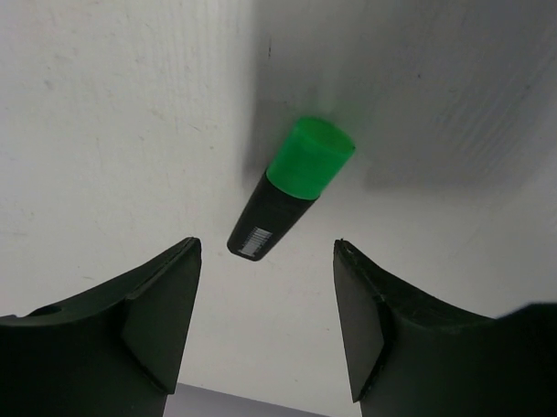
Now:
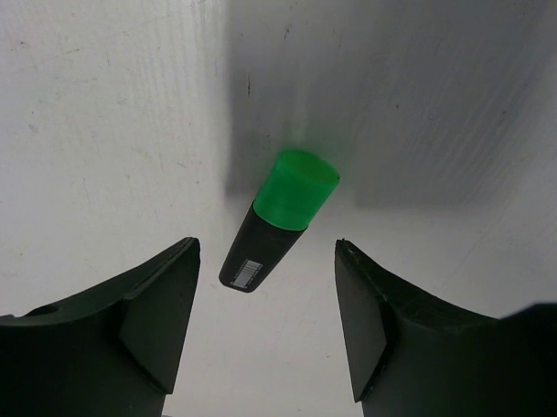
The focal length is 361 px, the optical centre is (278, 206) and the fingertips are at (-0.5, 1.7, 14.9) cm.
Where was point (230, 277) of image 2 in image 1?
[239, 245]
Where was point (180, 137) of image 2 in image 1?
[197, 99]
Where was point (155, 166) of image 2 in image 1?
[170, 129]
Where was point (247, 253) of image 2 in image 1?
[257, 221]
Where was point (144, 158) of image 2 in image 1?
[159, 120]
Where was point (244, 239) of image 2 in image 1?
[255, 206]
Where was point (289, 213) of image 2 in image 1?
[302, 182]
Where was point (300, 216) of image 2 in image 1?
[312, 185]
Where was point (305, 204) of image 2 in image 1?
[319, 173]
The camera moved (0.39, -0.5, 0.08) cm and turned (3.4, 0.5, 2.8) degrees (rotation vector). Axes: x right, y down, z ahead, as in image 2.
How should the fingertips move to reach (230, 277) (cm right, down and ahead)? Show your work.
Match in image 1: (239, 245)
Lens distortion: small
With the camera's turn undone = (239, 245) rotated by (-3.4, -0.5, -2.8) degrees = (238, 269)
Shift in x = 238 - 230 = 8 px, too small to triangulate
Depth ~ 20.1 cm
Right of the camera = (x - centre x) * depth / focal length = (230 - 278) * 20.1 / 361 = -2.7 cm
Down from the camera = (y - centre y) * depth / focal length = (277 - 206) * 20.1 / 361 = 4.0 cm
From the fingertips = (right, down, depth) - fingertips = (-2.7, 4.0, 20.1) - (-0.5, 1.7, 14.9) = (-2.2, 2.3, 5.2) cm
Between the fingers? no
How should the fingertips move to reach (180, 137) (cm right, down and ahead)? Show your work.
Match in image 1: (197, 99)
Lens distortion: small
With the camera's turn undone = (197, 99) rotated by (-3.4, -0.5, -2.8) degrees = (190, 126)
Shift in y = 126 - 137 = -11 px
Pixels from centre = 126 - 206 = -80 px
Depth = (focal length * move down - pixels from centre * move ahead) / shift = (361 * (-0.5) - (-80) * 0.08) / (-11) = (-180.5 - (-6.4)) / (-11) = -174.1 / (-11) = 15.8 cm
Right of the camera = (x - centre x) * depth / focal length = (180 - 278) * 15.8 / 361 = -4.3 cm
Down from the camera = (y - centre y) * depth / focal length = (137 - 206) * 15.8 / 361 = -3.0 cm
From the fingertips = (right, down, depth) - fingertips = (-4.3, -3.0, 15.8) - (-0.5, 1.7, 14.9) = (-3.8, -4.7, 0.9) cm
Between the fingers? no
